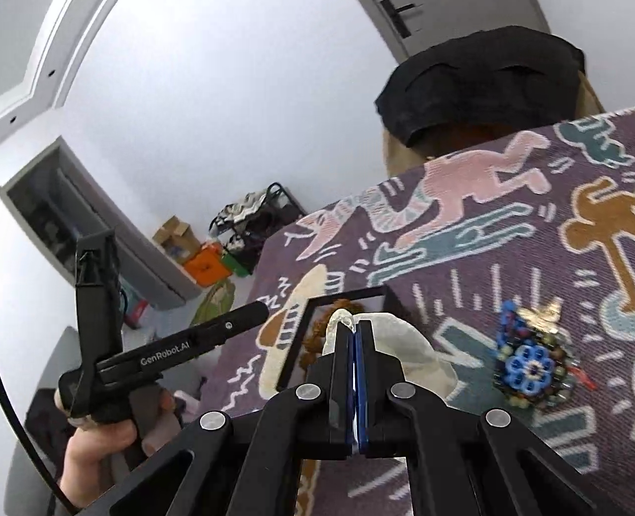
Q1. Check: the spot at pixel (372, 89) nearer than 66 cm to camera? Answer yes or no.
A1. No.

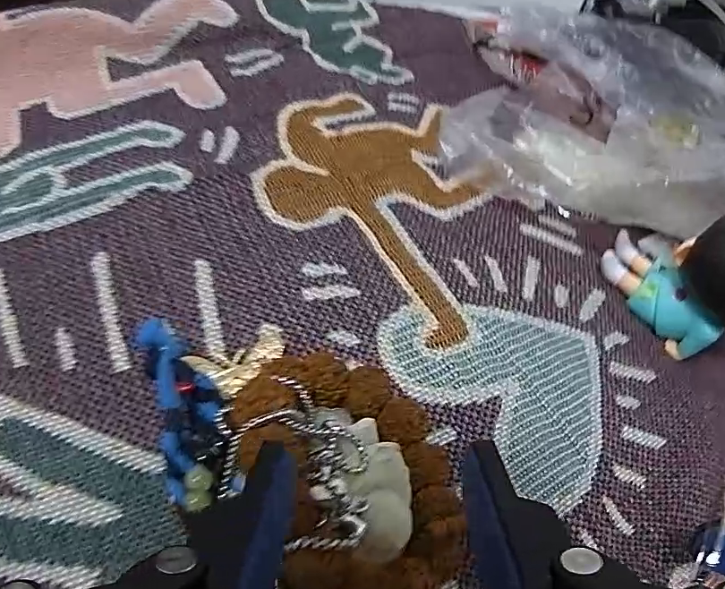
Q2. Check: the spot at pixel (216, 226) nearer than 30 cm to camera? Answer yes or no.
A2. Yes.

